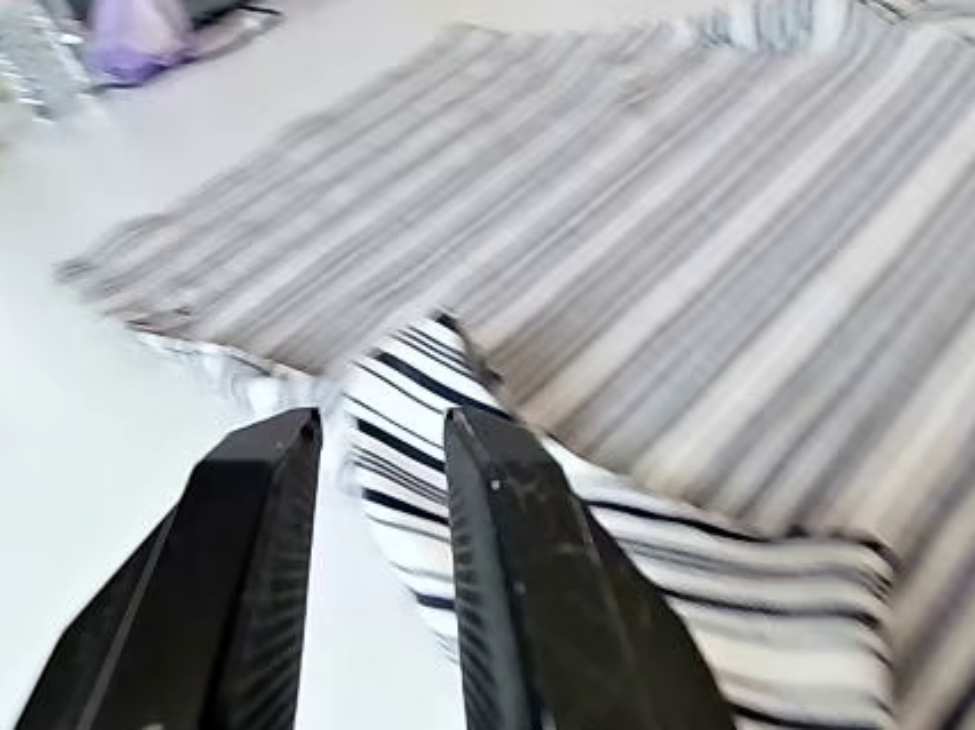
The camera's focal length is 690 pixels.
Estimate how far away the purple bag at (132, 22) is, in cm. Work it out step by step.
Real size: about 10.4 cm
Edge pixels: (90, 22), (188, 22)
Apparent size = 188 - 90 = 98 px
Distance from the camera = focal length * real size / apparent size = 690 * 10.4 / 98 = 73.2 cm
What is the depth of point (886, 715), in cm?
11.4
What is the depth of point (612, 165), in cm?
29.0
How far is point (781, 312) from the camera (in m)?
0.199
